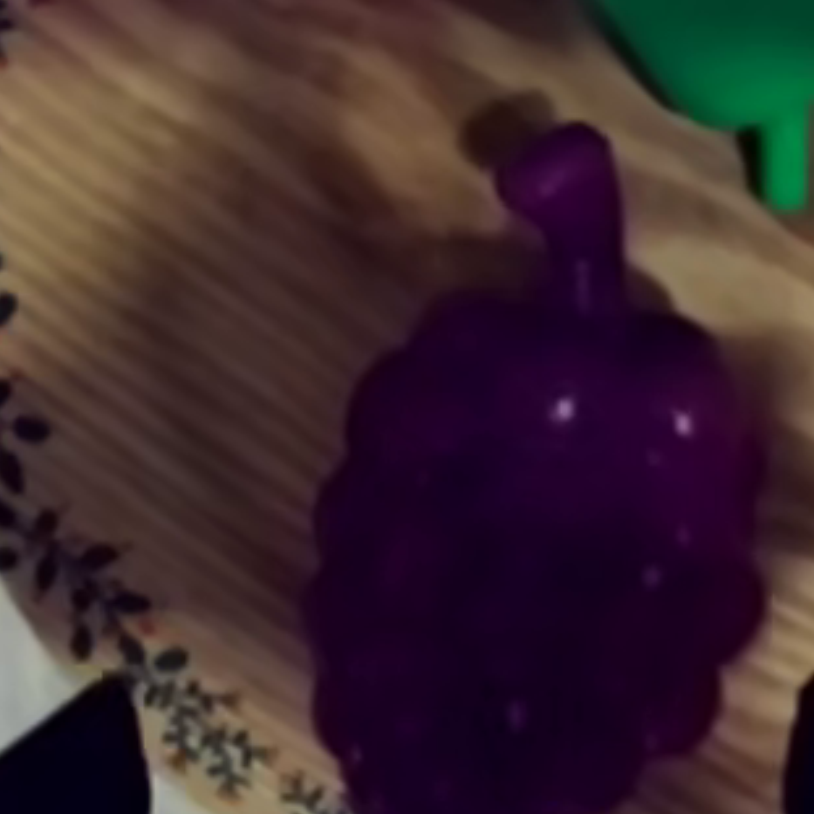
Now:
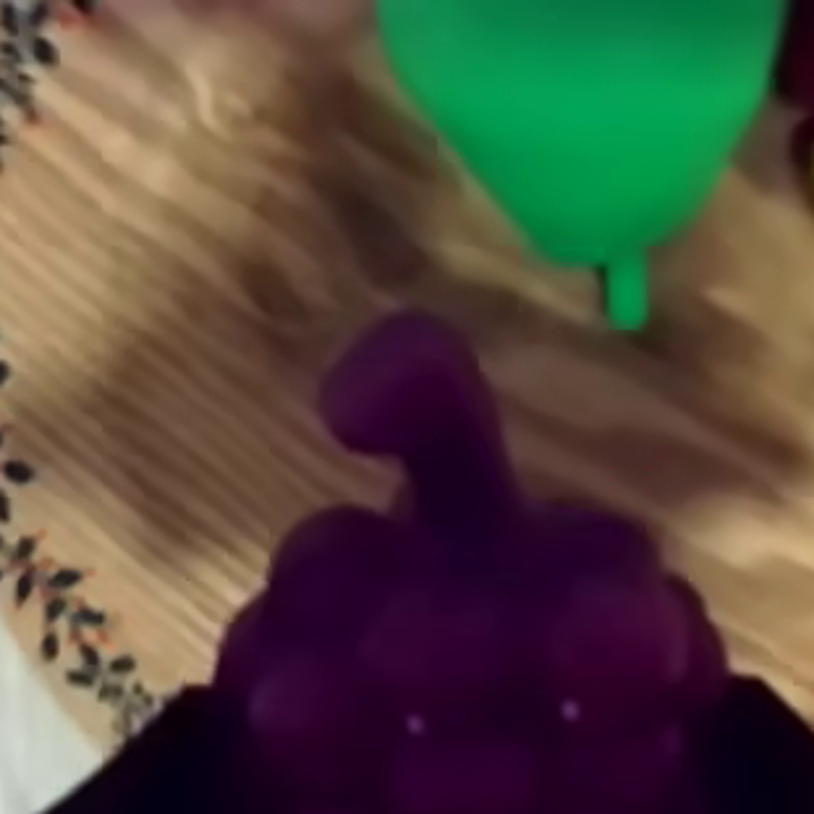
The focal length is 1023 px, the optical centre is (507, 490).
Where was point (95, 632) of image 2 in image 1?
[137, 620]
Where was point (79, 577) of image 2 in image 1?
[115, 555]
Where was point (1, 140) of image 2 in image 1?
[2, 25]
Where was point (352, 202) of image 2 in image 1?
[441, 70]
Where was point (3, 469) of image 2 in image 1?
[14, 428]
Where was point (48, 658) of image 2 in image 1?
[80, 655]
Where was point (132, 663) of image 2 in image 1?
[183, 657]
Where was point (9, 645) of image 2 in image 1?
[31, 640]
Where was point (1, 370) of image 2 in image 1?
[7, 304]
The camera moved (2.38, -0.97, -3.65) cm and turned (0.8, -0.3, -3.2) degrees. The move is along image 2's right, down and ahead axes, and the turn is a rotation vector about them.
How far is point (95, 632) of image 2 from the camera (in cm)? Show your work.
Match in image 1: (137, 620)
Lens distortion: too large to triangulate
Depth by eye ≈ 21.8 cm
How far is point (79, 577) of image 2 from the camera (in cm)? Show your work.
Match in image 1: (115, 555)
Lens distortion: too large to triangulate
Depth by eye ≈ 21.4 cm
